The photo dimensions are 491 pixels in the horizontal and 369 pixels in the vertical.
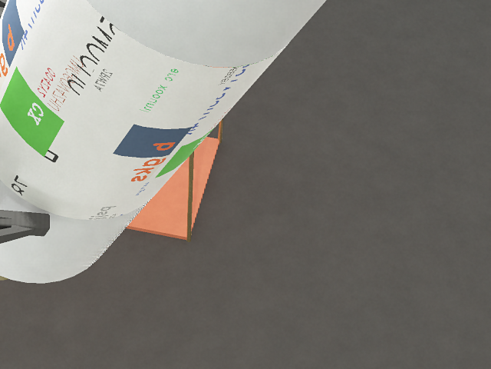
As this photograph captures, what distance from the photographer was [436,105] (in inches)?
79.74

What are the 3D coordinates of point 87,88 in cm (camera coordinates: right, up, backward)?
(-4.9, 3.0, -25.6)

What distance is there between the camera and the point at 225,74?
0.247m

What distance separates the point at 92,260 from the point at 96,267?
48.87 inches

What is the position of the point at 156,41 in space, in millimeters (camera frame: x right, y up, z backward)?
(-25, 40, -230)

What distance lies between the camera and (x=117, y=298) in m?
1.561

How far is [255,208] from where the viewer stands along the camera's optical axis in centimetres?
174.6

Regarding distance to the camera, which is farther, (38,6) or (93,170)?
(93,170)

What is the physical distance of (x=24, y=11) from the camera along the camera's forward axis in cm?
25.9

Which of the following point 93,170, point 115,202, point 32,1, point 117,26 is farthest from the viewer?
point 115,202

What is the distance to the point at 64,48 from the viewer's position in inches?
9.79

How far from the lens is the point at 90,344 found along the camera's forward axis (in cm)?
148.8

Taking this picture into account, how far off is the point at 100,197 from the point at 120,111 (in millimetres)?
61

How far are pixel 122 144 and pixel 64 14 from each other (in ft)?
0.175

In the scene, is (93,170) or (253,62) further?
(93,170)

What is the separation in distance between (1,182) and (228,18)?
0.143 meters

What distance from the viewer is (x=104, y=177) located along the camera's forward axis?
0.978 ft

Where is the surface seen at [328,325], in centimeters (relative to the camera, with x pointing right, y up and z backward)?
(15.8, -26.7, -155.3)

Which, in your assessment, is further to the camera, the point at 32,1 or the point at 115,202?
the point at 115,202

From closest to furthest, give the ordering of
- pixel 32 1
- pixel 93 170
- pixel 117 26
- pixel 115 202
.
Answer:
1. pixel 117 26
2. pixel 32 1
3. pixel 93 170
4. pixel 115 202

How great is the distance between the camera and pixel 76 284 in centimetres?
157.8

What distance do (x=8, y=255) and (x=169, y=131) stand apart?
0.429ft

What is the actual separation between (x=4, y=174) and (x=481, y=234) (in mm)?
1548
